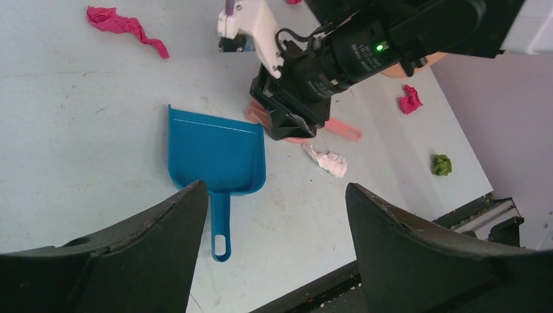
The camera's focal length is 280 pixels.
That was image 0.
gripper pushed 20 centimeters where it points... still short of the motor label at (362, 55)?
no
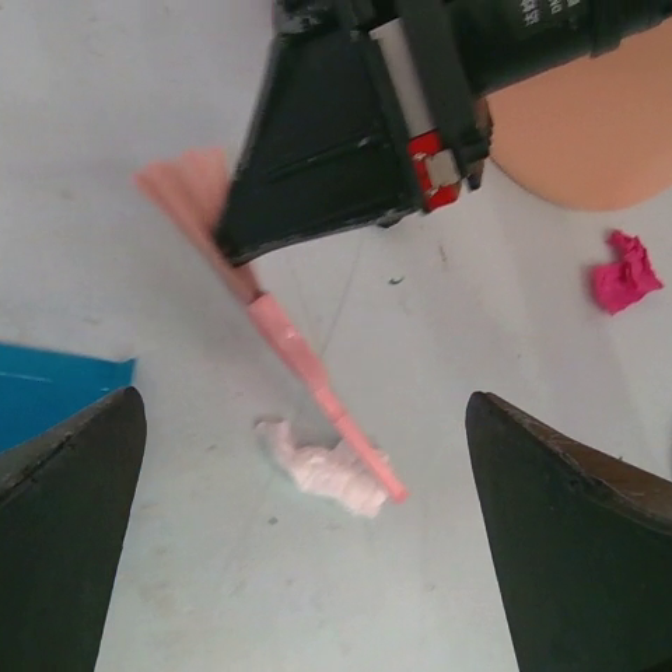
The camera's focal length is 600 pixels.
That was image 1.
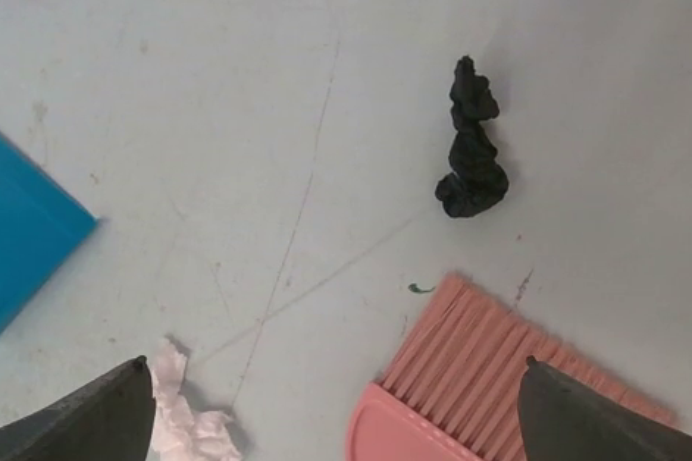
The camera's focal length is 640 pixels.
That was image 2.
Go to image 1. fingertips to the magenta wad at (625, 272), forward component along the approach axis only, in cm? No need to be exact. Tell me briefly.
About 25 centimeters.
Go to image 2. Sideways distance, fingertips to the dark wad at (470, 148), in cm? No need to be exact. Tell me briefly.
Something like 6 centimeters right.
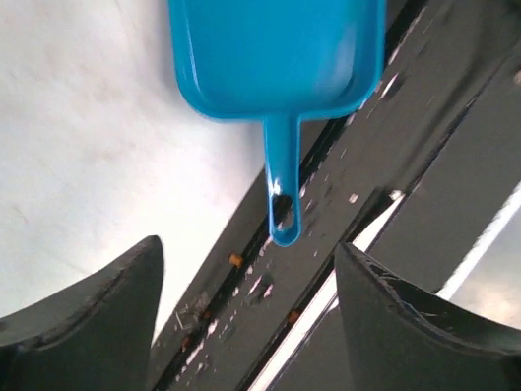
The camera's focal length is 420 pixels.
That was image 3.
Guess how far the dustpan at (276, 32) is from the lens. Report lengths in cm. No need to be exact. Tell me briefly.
Around 25 centimeters.
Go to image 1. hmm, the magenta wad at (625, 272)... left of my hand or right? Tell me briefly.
My answer: right.
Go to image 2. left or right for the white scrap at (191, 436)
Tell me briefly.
Should be left.
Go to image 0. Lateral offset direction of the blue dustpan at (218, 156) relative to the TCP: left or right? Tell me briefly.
Going by the photo, left.
